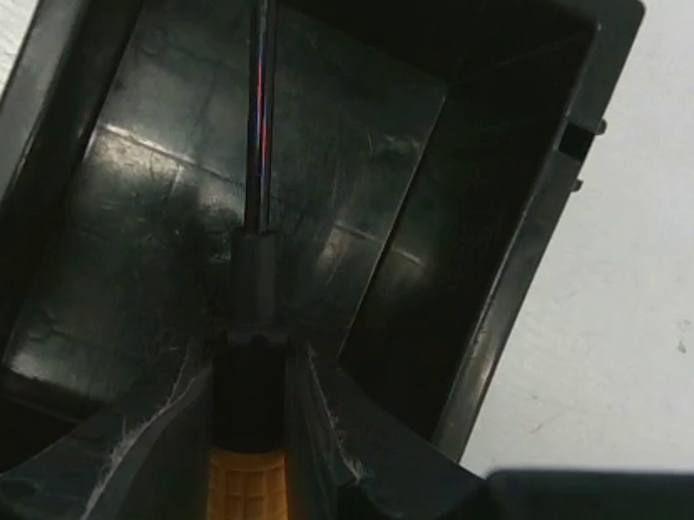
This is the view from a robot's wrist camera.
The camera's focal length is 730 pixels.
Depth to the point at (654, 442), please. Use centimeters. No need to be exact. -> 27 centimeters
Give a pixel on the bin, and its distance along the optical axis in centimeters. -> (19, 151), 14 centimeters
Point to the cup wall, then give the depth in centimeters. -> I can't tell, because I don't see any cup wall.
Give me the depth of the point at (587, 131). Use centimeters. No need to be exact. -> 17 centimeters
